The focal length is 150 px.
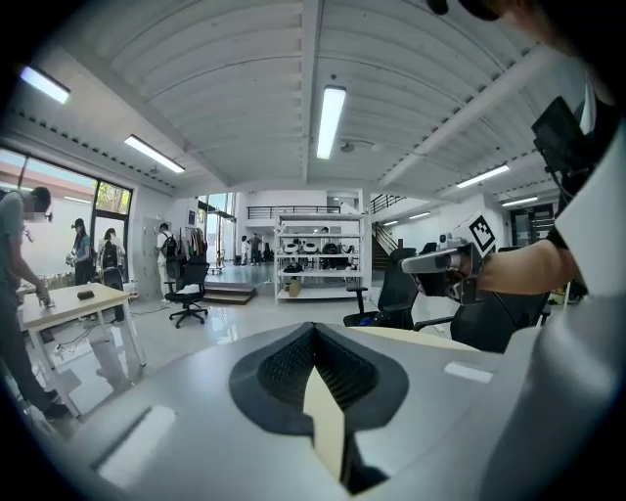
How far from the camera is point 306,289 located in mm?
3375

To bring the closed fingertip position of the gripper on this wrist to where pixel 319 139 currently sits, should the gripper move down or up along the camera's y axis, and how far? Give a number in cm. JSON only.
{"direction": "up", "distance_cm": 144.1}

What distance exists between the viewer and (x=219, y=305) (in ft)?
8.485

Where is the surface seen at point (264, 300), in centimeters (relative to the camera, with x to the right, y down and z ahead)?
(-102.4, 111.9, 303.8)

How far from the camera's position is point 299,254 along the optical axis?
2923mm

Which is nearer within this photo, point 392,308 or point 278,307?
point 392,308

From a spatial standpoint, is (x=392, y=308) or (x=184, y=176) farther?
(x=184, y=176)

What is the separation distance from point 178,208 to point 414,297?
18.695 feet

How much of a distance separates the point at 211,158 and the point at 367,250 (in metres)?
3.833

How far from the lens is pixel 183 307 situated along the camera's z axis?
5.873 feet

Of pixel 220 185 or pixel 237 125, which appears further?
pixel 220 185

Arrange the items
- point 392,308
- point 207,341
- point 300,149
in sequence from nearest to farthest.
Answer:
point 392,308 < point 207,341 < point 300,149

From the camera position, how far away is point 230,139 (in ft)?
6.058

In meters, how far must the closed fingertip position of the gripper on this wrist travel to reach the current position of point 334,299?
3.292

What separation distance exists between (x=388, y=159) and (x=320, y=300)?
3.238m

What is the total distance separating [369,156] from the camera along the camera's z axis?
2.396 metres

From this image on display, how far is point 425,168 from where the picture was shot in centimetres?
248.2

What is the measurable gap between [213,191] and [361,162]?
358.5 centimetres

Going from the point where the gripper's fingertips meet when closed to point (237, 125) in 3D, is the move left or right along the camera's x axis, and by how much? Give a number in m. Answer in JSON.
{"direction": "left", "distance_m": 1.055}

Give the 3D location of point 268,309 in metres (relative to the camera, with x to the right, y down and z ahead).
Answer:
(-0.812, 1.133, 2.608)

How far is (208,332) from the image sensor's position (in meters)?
1.667

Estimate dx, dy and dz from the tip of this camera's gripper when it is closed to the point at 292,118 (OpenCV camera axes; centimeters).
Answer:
(-25.7, -179.0, 147.0)

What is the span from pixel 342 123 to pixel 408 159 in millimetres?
1479

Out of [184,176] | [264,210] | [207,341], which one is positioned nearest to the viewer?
[207,341]

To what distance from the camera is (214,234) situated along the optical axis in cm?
466.6

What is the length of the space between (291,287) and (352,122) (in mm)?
2948

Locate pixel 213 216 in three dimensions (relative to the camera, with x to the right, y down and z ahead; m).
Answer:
(-3.455, -1.156, 4.608)
